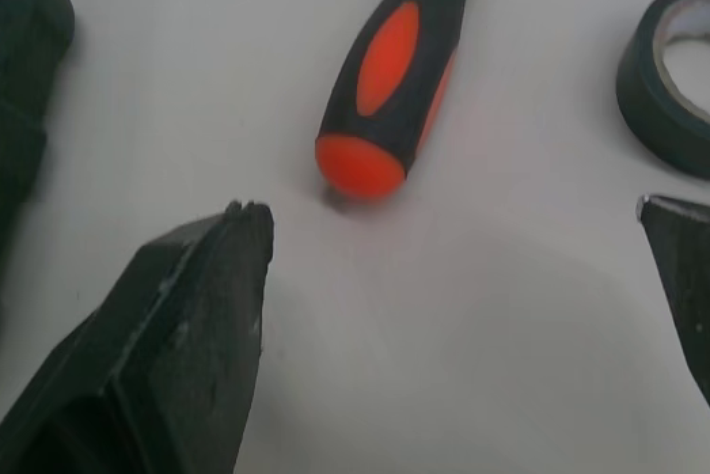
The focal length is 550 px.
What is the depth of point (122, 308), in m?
0.060
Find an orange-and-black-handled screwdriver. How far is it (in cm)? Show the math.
Position in the image: (401, 57)
Endpoints: (378, 7), (457, 39)
Span in the image = √((457 - 378)² + (39 - 7)²) = 85 px
Real span ≈ 2.2 cm
Distance from the camera = focal length × real span / span in the image = 550 × 2.2 / 85 = 14.2 cm
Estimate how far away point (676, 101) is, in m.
0.134
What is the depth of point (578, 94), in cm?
14.9
